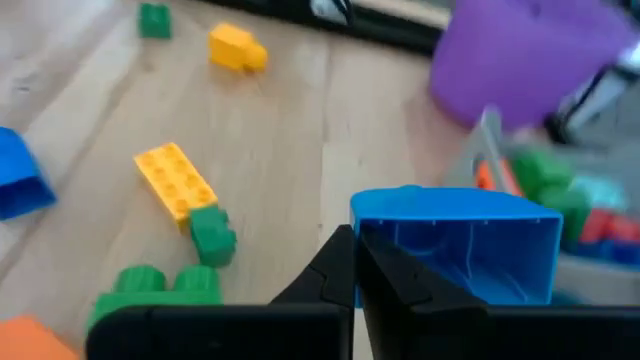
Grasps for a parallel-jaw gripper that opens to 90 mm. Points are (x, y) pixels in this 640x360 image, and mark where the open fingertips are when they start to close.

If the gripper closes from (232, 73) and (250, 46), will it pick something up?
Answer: Yes

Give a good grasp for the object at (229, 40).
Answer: [[201, 45], [276, 68]]

